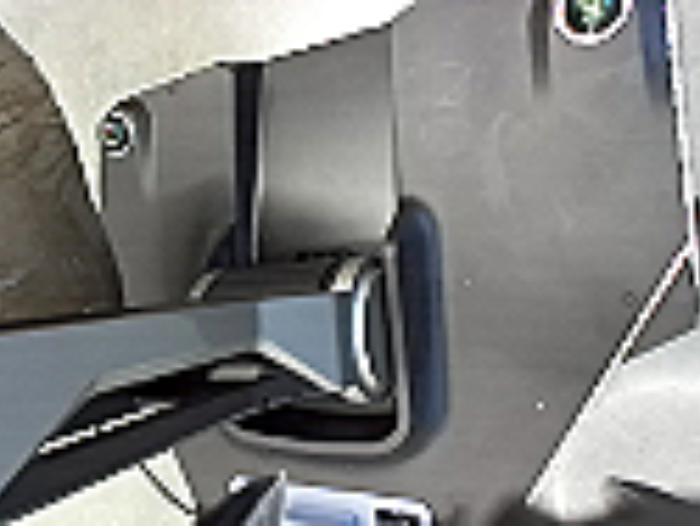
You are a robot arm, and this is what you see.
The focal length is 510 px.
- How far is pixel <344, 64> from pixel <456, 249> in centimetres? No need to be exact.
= 26
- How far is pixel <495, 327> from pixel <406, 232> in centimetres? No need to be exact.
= 11
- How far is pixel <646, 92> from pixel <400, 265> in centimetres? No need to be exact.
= 23
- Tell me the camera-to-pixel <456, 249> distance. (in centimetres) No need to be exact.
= 43
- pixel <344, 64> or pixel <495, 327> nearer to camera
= pixel <495, 327>
